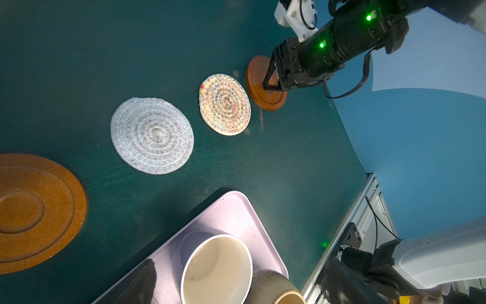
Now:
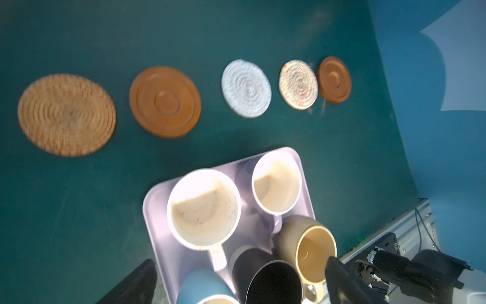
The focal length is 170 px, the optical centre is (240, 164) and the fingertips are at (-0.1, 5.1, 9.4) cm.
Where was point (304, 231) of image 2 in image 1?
[274, 302]
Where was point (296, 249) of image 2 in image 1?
out of view
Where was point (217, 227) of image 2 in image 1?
out of view
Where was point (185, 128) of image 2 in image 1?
[66, 235]
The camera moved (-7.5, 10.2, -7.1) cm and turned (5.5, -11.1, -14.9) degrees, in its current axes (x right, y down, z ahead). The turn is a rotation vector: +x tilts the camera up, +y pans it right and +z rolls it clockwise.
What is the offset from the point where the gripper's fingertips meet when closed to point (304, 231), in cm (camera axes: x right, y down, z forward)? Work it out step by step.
In image 1: (274, 302)
Lens distortion: small
Corrected for the turn = (274, 302) rotated by (-5.5, 11.1, 14.9) degrees = (269, 347)
Parallax in y = 347 - 231 = 116 px
Pixels from centre = 347 - 164 = 183 px
Depth = (focal length * move down - pixels from centre * move ahead) / parallax = (170 * 10.2 - 183 * (-7.1)) / 116 = (1734 - (-1299.3)) / 116 = 3033.3 / 116 = 26.1 cm
Right of the camera: about 9.9 cm
Down from the camera: about 9.5 cm
From the fingertips = (right, down, depth) - fingertips = (9.9, 9.5, 26.1) - (-0.1, 5.1, 9.4) = (10.0, 4.4, 16.7) cm
Between the fingers? no
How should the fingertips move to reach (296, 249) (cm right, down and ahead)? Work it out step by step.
In image 1: out of view, so can't triangulate
Estimated depth: about 25.8 cm
Right of the camera: about 8.6 cm
Down from the camera: about 12.0 cm
From the fingertips = (right, down, depth) - fingertips = (8.6, 12.0, 25.8) - (-0.1, 5.1, 9.4) = (8.7, 6.9, 16.4) cm
Between the fingers? no
